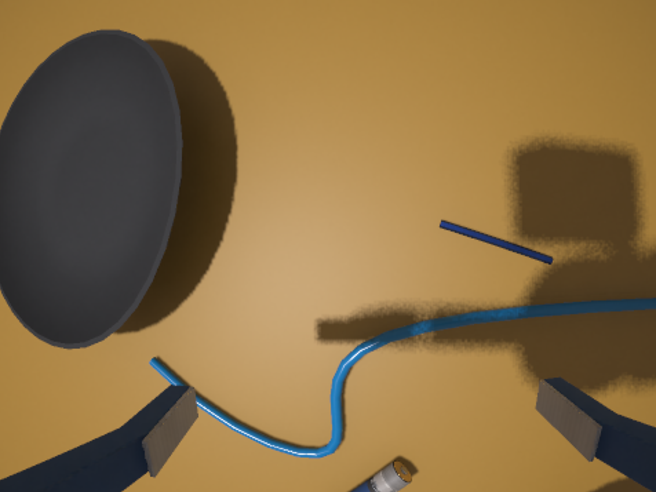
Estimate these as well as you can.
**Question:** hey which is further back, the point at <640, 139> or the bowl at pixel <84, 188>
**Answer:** the bowl at pixel <84, 188>

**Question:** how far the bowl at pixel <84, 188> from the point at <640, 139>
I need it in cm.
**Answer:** 32.0 cm

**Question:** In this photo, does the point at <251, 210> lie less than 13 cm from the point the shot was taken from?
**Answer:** no

